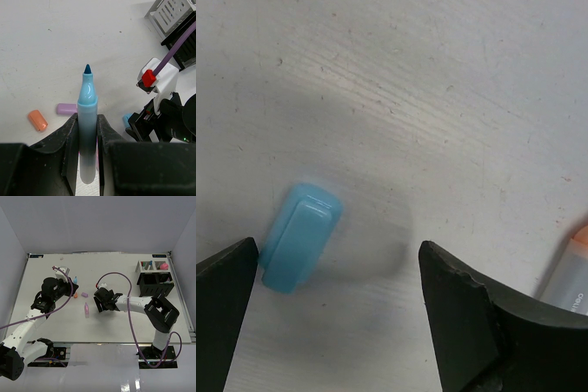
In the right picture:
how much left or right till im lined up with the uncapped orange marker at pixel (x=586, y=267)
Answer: right 12.0 cm
